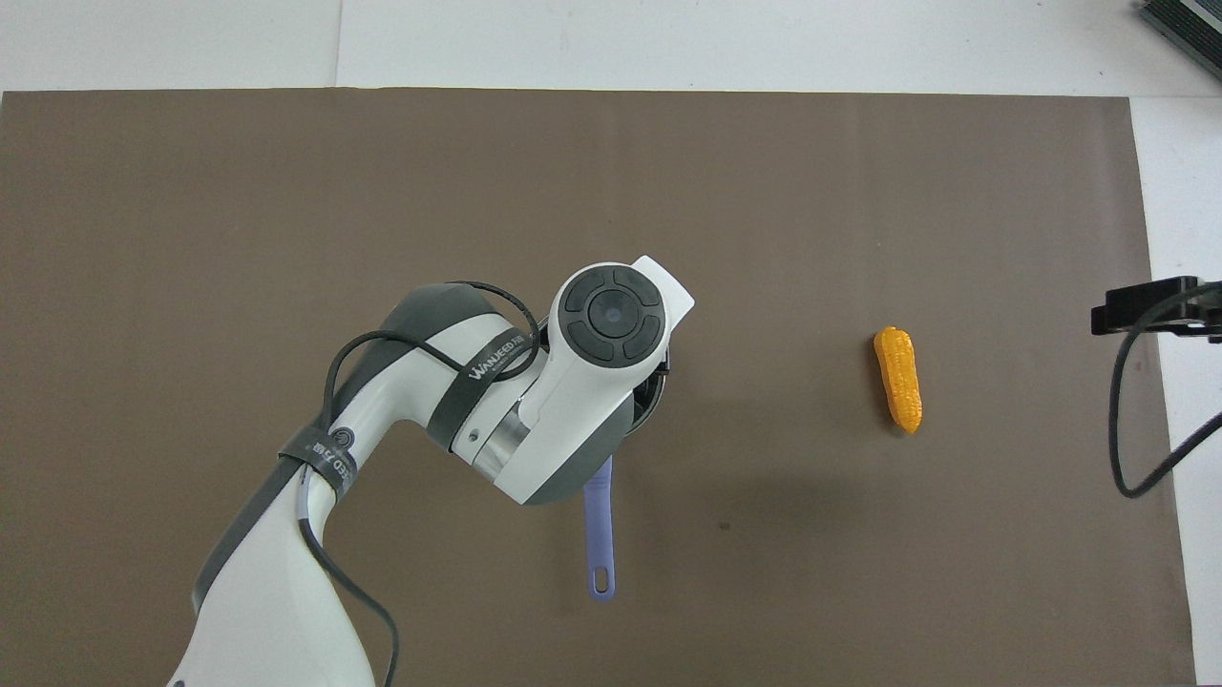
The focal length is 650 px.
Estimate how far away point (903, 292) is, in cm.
89.3
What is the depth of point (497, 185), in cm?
90.9
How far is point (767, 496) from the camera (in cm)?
85.5
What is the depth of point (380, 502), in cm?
84.9
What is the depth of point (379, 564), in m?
0.842
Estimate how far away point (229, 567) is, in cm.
35.3
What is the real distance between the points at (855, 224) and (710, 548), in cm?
47.9
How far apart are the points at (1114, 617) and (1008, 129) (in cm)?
66.8
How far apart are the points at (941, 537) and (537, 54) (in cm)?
86.0
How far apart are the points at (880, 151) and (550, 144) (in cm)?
46.7
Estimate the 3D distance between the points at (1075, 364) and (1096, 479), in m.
0.153
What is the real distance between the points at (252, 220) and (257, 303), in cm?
11.6
